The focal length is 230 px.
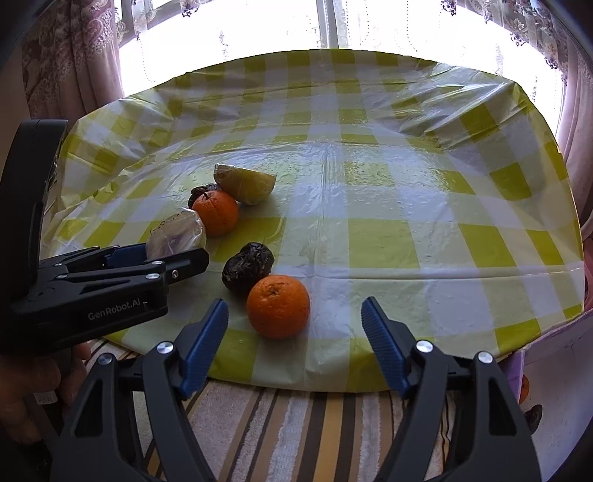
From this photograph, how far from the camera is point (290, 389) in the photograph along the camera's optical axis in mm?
114

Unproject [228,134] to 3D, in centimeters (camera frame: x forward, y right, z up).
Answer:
(41.6, -13.9, 22.4)

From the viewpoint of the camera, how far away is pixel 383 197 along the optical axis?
0.219 meters

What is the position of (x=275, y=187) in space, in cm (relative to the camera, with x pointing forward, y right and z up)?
(25.1, -2.2, 6.4)

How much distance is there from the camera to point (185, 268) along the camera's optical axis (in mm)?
136

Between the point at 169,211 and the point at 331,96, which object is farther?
the point at 331,96

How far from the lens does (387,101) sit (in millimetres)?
385

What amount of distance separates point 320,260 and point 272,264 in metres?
0.037

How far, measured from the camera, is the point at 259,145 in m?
0.343

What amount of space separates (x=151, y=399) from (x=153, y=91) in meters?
0.758

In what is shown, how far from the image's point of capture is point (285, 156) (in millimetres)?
304

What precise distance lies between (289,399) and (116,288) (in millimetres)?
107

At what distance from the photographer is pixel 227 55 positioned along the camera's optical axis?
461 millimetres

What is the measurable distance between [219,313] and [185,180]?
266 mm

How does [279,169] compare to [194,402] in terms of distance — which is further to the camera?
[279,169]

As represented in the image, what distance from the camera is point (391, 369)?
0.072 m

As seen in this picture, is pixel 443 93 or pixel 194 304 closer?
pixel 194 304

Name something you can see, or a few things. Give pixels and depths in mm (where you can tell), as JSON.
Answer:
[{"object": "round table", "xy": [389, 237], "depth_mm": 182}, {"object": "striped rug", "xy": [296, 437], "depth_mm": 89}, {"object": "white box", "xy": [559, 389]}]
